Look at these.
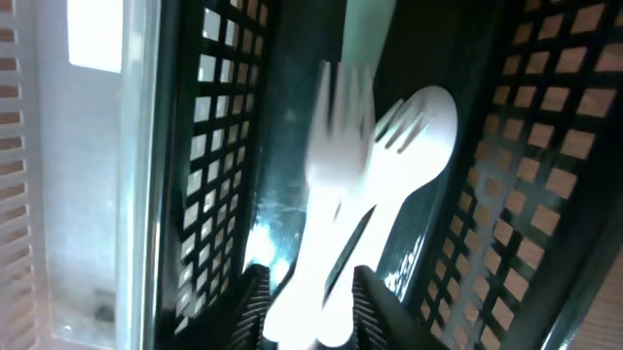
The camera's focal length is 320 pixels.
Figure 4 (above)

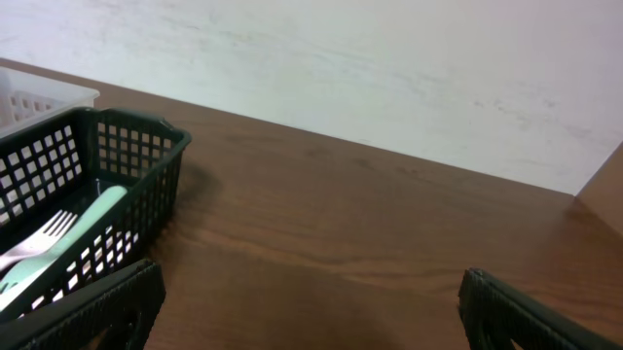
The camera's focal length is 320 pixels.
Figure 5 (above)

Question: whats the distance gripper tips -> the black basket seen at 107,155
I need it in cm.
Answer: 33.7

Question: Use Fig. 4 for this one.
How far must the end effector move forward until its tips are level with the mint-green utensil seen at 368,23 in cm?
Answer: 8.5

